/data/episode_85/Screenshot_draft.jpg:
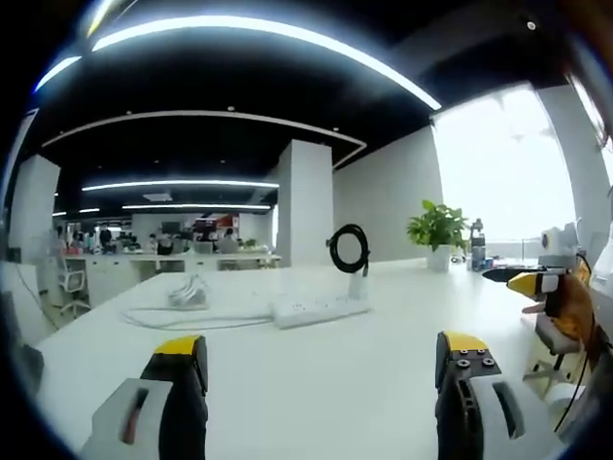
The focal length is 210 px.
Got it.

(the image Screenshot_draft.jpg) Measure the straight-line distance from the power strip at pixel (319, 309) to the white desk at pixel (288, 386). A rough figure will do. 0.2 m
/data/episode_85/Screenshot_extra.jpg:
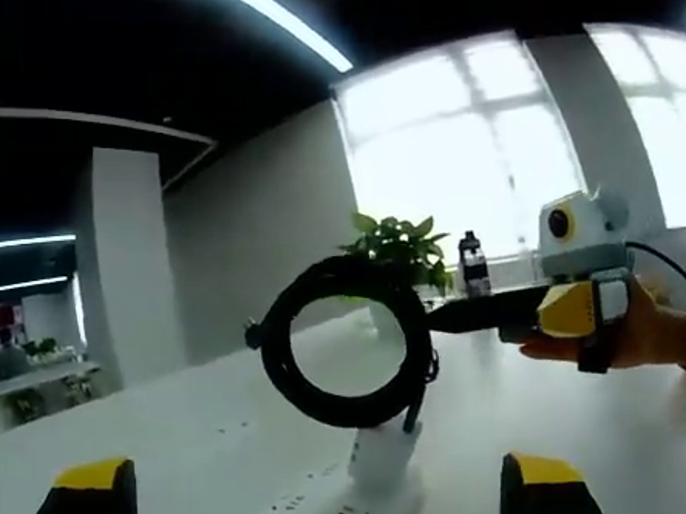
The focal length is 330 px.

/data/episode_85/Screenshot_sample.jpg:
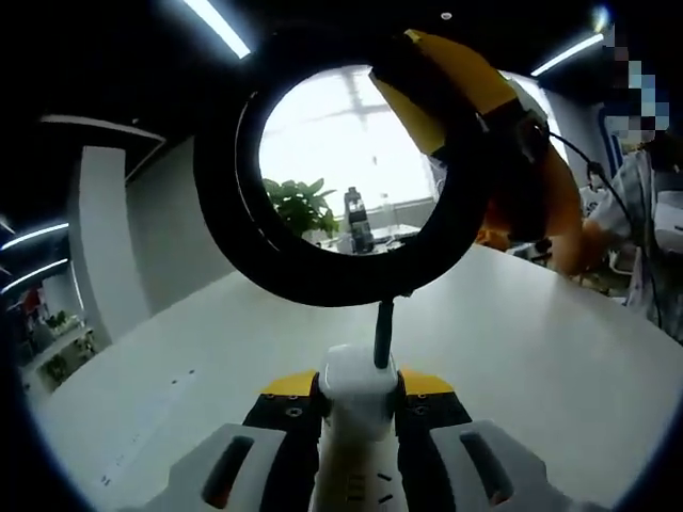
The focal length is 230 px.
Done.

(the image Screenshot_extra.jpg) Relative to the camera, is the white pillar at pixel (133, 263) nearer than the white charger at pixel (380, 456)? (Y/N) N
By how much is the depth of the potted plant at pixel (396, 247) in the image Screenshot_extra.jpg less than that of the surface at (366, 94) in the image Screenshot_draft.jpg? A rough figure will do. 1.2 m
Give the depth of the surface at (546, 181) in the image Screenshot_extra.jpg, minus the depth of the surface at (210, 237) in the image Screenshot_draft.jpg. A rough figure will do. -2.3 m
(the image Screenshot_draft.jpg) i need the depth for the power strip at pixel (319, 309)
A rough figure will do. 0.3 m
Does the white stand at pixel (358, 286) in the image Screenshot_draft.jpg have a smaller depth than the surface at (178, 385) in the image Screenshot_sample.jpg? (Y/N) N
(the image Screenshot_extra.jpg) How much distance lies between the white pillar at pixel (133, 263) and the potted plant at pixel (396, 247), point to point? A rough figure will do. 2.3 m
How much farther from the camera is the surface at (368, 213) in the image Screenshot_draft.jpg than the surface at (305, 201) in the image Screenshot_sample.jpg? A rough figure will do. 2.7 m
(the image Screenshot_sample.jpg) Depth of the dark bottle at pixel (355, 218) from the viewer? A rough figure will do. 0.8 m
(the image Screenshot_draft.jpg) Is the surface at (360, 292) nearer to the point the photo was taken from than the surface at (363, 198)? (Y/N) Y
